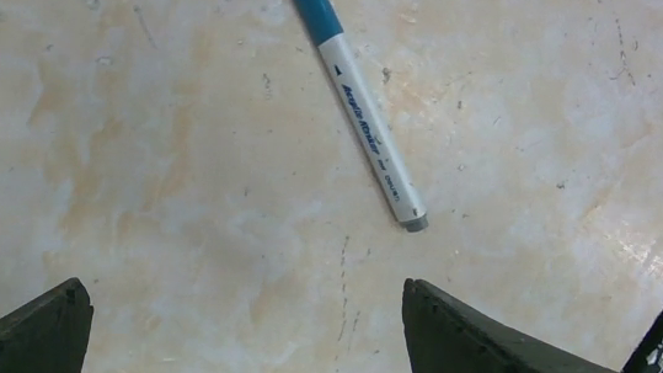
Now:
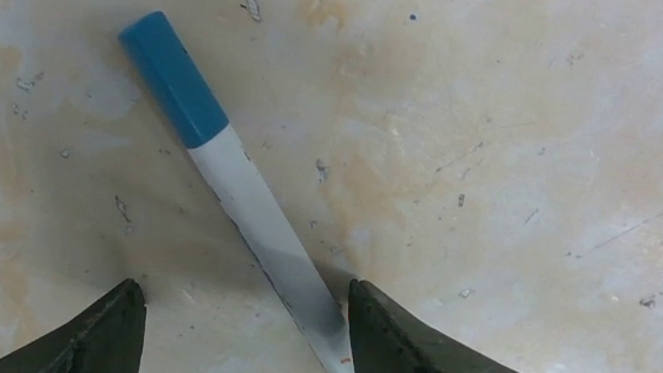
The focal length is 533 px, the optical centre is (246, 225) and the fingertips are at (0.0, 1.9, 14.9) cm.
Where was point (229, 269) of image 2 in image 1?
[324, 133]
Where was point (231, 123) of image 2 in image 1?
[344, 33]
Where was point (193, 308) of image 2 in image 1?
[297, 158]
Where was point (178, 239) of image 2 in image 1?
[297, 107]
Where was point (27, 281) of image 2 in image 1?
[192, 124]
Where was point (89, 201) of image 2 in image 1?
[247, 74]
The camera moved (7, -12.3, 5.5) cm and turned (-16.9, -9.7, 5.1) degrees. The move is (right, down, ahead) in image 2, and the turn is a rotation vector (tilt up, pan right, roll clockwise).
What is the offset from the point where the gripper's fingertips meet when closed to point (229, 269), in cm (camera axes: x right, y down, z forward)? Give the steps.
Match in image 1: (324, 133)
Lens distortion: small
Corrected for the turn = (324, 133) rotated by (16.9, 9.7, -5.1) degrees = (416, -64)
Disparity in y = -64 - 269 = -333 px
Pixels from centre = -64 - 225 = -289 px
Depth = (focal length · move down - pixels from centre · move ahead) / disparity = (533 · (-12.3) - (-289) · 5.5) / (-333) = (-6555.9 - (-1589.5)) / (-333) = -4966.4 / (-333) = 14.9 cm
Right of the camera = (x - centre x) · depth / focal length = (229 - 246) · 14.9 / 533 = -0.5 cm
Down from the camera = (y - centre y) · depth / focal length = (269 - 225) · 14.9 / 533 = 1.2 cm
From the fingertips = (right, down, depth) - fingertips = (-0.5, 1.2, 14.9) - (0.0, 1.9, 14.9) = (-0.5, -0.7, 0.0) cm
Between the fingers? maybe
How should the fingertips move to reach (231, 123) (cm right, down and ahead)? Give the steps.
Match in image 1: (344, 33)
Lens distortion: small
Corrected for the turn = (344, 33) rotated by (16.9, 9.7, -5.1) degrees = (439, -204)
Disparity in y = -204 - 123 = -327 px
Pixels from centre = -204 - 225 = -429 px
Depth = (focal length · move down - pixels from centre · move ahead) / disparity = (533 · (-12.3) - (-429) · 5.5) / (-327) = (-6555.9 - (-2359.5)) / (-327) = -4196.4 / (-327) = 12.8 cm
Right of the camera = (x - centre x) · depth / focal length = (231 - 246) · 12.8 / 533 = -0.4 cm
Down from the camera = (y - centre y) · depth / focal length = (123 - 225) · 12.8 / 533 = -2.4 cm
From the fingertips = (right, down, depth) - fingertips = (-0.4, -2.4, 12.8) - (0.0, 1.9, 14.9) = (-0.4, -4.3, -2.1) cm
Between the fingers? no
